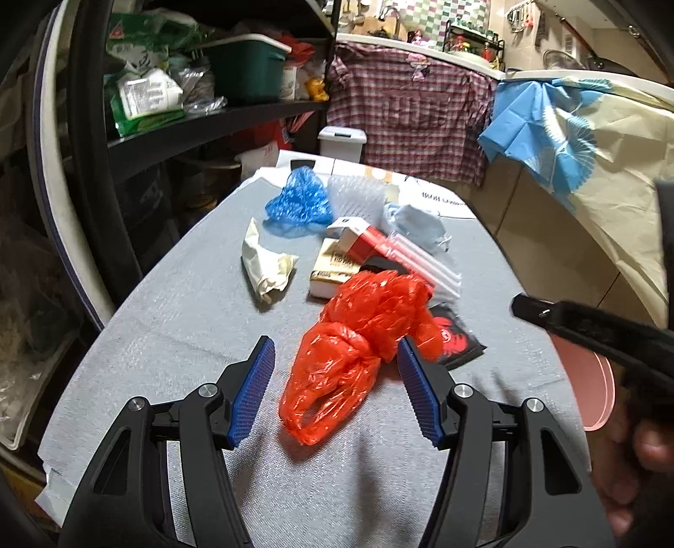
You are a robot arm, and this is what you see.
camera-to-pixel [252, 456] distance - 0.13 m.
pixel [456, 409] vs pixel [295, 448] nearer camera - Pixel [456, 409].
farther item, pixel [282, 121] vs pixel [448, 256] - Pixel [282, 121].
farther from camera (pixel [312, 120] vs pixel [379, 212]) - Pixel [312, 120].
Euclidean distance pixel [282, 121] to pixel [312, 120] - 0.34 m.
